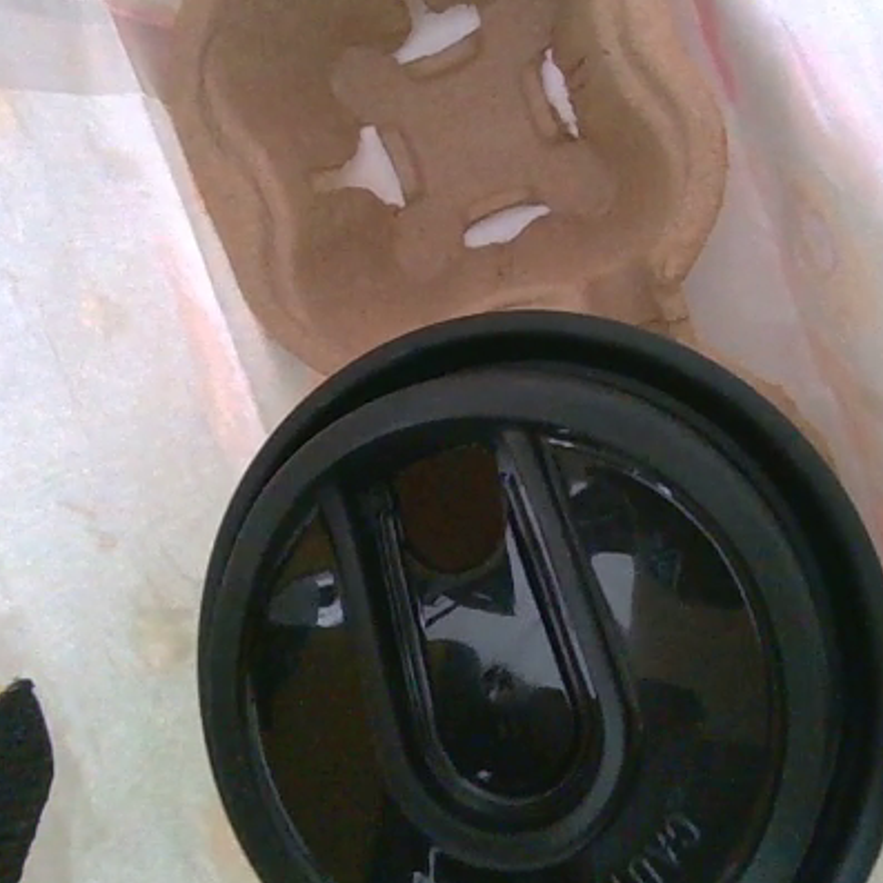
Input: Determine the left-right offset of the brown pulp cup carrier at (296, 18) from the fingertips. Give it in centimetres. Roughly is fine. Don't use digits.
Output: Left by four centimetres.
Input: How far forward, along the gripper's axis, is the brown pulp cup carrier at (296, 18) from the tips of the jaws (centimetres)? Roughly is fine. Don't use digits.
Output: Thirteen centimetres.
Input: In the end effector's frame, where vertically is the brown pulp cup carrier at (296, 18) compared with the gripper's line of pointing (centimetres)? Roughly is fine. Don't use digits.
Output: Up by six centimetres.
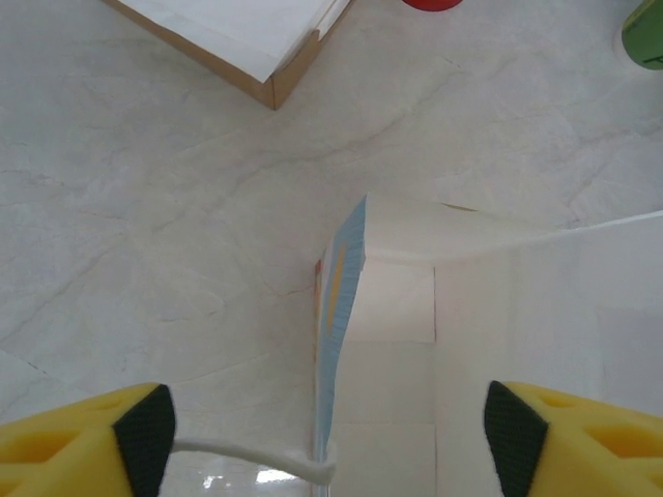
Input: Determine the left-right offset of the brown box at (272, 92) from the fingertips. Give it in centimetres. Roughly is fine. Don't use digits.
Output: Left by five centimetres.
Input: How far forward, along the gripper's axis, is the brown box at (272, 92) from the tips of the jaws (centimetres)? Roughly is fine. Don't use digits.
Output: Thirty-one centimetres.
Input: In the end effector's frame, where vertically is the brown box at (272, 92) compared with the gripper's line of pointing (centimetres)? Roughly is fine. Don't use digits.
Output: Up by four centimetres.
